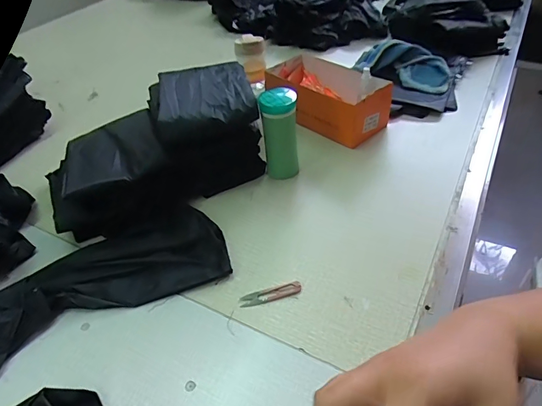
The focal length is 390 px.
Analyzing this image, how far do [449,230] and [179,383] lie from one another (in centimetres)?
54.3

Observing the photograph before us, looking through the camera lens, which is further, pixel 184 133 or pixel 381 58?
pixel 381 58

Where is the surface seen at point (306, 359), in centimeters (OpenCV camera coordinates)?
(5.1, 22.6, 56.7)

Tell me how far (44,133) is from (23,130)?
56 millimetres

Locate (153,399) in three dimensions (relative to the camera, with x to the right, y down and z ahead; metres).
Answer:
(-0.163, 0.273, 0.547)

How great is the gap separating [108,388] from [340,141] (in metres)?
0.751

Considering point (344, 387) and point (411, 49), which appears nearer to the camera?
point (344, 387)

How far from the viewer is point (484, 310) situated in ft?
0.889

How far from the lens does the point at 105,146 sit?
2.680 ft

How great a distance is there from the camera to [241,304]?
0.647m

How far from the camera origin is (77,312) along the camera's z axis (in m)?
0.661

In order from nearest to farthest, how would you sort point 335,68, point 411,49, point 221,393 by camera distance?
1. point 221,393
2. point 335,68
3. point 411,49

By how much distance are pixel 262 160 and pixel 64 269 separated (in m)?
0.451

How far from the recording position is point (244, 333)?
23.84 inches

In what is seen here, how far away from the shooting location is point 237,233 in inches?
29.85

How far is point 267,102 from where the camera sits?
0.764 meters

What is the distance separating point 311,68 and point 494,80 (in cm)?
72.7

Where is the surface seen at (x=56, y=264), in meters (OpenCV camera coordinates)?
(-0.392, 0.112, 0.717)

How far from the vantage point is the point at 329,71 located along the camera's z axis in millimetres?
1033

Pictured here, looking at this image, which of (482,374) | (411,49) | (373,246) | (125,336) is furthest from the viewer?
(411,49)

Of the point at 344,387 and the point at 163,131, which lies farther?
the point at 163,131

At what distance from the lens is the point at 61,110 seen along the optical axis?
1.279m

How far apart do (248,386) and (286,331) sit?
0.098 m
